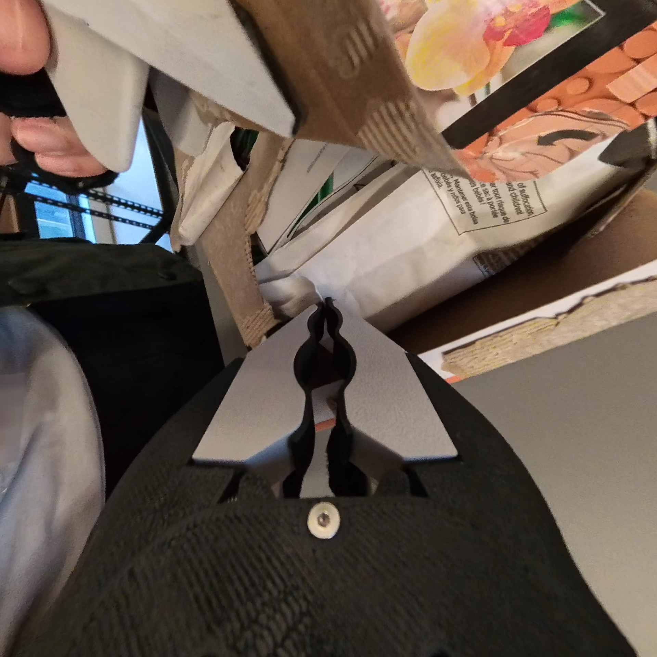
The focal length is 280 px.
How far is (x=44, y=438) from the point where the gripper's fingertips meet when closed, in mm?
204

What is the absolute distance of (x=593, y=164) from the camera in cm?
8.5

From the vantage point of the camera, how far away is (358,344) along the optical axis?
0.10 metres

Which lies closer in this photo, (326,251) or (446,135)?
(446,135)

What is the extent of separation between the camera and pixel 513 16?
0.08 metres

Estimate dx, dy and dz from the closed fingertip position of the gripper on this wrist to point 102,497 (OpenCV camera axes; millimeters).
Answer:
(-150, 126, 32)

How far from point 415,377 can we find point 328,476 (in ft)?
0.53

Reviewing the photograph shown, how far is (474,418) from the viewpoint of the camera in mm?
74

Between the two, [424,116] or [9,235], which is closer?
[424,116]

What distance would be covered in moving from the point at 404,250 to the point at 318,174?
48mm

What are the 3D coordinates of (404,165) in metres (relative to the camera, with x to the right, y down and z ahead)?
(0.028, -0.060, 0.102)

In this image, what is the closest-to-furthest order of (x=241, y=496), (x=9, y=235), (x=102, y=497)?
(x=241, y=496) → (x=102, y=497) → (x=9, y=235)

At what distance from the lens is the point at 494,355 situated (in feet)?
0.38

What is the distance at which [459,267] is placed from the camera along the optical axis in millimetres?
113

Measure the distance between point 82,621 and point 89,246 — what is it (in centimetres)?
32.6

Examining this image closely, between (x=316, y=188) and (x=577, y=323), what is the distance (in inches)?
4.54

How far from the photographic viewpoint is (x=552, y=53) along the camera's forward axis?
0.08m

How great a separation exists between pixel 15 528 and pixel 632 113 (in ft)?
1.06

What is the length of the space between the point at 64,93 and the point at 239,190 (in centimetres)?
6.7

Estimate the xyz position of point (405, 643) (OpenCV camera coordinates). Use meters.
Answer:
(0.011, 0.043, 0.038)

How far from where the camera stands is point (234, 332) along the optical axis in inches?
10.30

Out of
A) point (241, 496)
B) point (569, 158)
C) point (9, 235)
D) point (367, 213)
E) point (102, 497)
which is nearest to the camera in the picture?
point (241, 496)

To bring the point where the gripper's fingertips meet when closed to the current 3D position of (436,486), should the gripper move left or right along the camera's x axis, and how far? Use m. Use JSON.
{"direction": "right", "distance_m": 0.025}

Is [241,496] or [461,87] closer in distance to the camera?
[241,496]

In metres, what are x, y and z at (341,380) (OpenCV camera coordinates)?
(0.006, 0.023, 0.123)

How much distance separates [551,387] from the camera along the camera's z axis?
138 millimetres

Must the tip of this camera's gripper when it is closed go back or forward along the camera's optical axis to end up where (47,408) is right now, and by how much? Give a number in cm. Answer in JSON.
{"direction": "forward", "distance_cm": 3.5}
